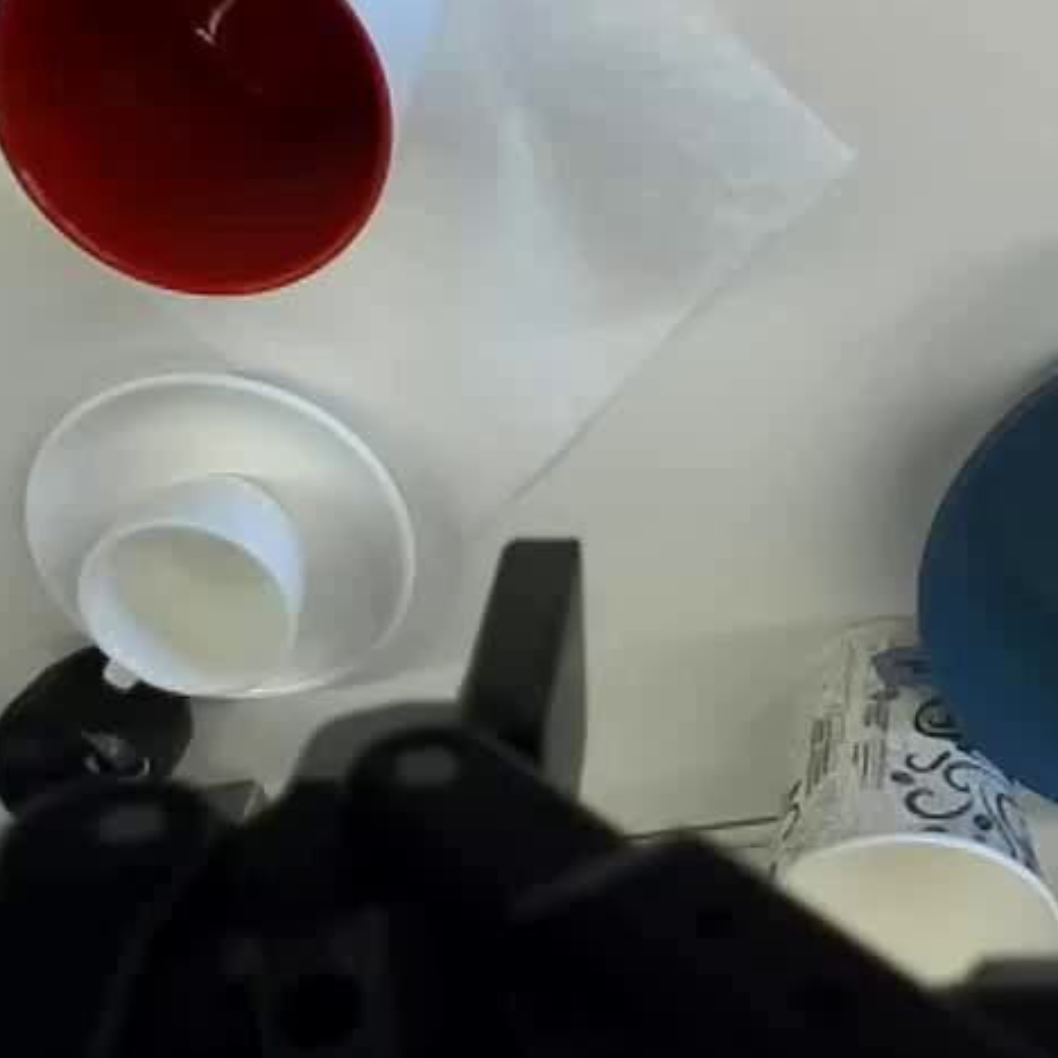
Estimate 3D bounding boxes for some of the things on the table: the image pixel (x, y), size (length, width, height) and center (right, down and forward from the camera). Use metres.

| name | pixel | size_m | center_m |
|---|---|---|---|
| white saucer | [129, 441] | [0.119, 0.093, 0.023] | [-0.090, -0.008, 0.535] |

